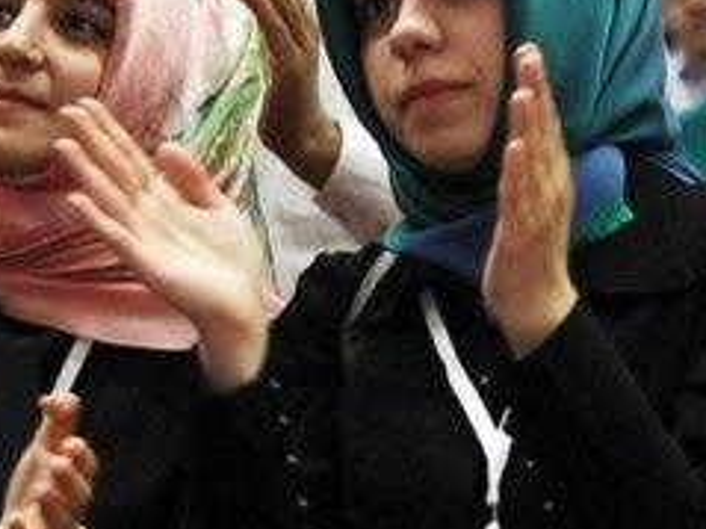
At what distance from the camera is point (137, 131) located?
2162mm

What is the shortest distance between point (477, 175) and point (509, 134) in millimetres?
147

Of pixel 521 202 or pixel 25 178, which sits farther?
pixel 25 178

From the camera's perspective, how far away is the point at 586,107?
1980 mm

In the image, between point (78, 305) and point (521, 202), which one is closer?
point (521, 202)

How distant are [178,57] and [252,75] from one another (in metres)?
0.14

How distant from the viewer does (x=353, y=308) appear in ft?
6.80

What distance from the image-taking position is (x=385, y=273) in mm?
2061

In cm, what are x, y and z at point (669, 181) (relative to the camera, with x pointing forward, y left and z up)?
(203, -24, 6)

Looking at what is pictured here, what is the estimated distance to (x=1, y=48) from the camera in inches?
85.2

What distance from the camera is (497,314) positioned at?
70.5 inches

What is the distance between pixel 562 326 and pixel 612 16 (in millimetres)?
336

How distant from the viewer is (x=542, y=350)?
1.77m

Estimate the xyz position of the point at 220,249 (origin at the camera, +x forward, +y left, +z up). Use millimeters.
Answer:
(1917, 94, 10)

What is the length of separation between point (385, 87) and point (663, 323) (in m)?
0.28

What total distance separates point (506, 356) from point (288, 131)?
2.33 ft

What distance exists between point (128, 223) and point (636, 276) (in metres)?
0.37

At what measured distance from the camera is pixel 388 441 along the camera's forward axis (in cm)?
196

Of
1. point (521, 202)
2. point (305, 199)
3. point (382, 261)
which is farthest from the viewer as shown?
point (305, 199)

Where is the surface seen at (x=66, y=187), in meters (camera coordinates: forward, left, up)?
(2.15, 0.23, 0.06)

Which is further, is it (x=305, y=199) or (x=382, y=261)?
(x=305, y=199)

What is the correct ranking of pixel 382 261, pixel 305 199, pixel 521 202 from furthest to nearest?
pixel 305 199, pixel 382 261, pixel 521 202

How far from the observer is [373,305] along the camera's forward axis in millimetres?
2050
